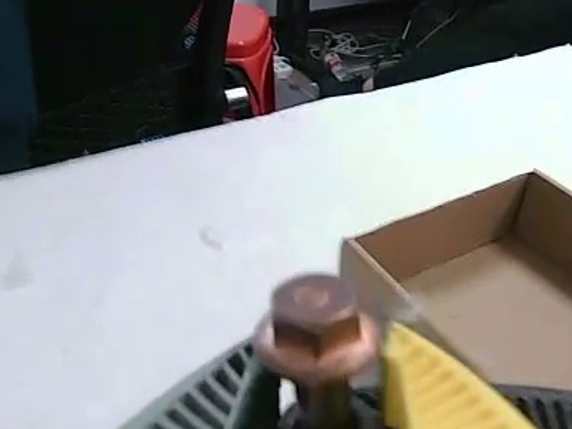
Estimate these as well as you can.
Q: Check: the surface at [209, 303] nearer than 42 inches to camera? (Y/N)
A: Y
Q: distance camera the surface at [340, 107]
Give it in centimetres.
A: 68.5 centimetres
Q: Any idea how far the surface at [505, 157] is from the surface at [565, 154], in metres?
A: 0.063 metres
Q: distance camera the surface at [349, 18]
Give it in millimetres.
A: 2630 millimetres
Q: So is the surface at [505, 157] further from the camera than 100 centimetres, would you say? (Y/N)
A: N
